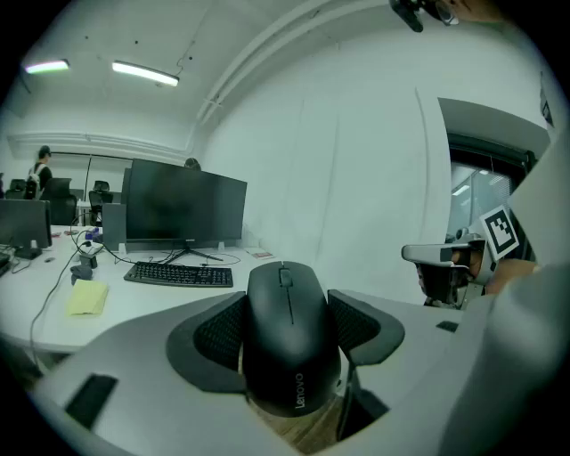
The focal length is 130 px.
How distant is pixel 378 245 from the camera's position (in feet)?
1.718

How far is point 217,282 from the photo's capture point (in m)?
0.459

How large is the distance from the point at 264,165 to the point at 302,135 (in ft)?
1.352

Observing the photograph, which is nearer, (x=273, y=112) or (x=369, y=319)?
(x=369, y=319)

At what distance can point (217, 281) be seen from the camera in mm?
464

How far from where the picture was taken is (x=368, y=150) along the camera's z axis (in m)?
0.552

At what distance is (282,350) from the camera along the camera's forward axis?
2.67 inches

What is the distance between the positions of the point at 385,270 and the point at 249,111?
2.101 m

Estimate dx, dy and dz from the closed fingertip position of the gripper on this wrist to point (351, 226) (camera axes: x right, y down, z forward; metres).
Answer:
(0.309, -0.058, 0.502)

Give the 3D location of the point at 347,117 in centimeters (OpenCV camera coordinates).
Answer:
(36.2, -64.7, 61.4)

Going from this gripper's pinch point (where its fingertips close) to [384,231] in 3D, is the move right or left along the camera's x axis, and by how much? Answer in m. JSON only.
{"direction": "right", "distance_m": 0.420}

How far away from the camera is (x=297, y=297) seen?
96 mm

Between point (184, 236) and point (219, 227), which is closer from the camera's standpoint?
point (184, 236)

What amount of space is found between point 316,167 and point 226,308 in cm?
82.2

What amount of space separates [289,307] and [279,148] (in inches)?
44.29

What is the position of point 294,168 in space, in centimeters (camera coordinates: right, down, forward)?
(5.8, -40.0, 86.7)

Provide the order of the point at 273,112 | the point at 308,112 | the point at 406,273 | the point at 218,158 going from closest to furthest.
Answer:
the point at 406,273 < the point at 308,112 < the point at 273,112 < the point at 218,158

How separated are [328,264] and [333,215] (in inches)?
10.06

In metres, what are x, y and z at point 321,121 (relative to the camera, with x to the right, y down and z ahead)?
(0.235, -0.692, 0.727)

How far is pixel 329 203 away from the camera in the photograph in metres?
0.696

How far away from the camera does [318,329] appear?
81 mm

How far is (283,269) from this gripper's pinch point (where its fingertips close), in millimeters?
20

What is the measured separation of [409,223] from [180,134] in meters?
3.391

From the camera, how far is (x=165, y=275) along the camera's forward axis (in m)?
0.387

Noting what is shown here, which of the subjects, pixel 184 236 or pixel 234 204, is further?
pixel 234 204

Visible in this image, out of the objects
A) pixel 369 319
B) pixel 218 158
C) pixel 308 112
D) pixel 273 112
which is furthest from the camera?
pixel 218 158

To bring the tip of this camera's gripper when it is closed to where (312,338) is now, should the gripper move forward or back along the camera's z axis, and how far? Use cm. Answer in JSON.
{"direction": "back", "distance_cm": 3.6}
